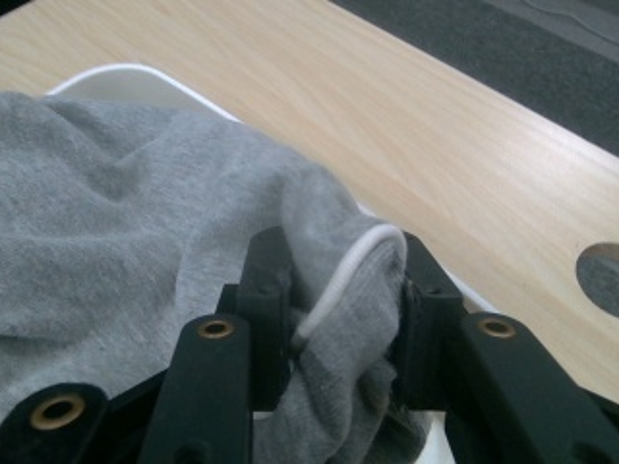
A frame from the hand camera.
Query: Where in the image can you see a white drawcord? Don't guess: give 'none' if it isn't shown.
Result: (347, 275)
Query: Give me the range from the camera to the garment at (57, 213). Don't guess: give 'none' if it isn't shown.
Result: around 113 mm
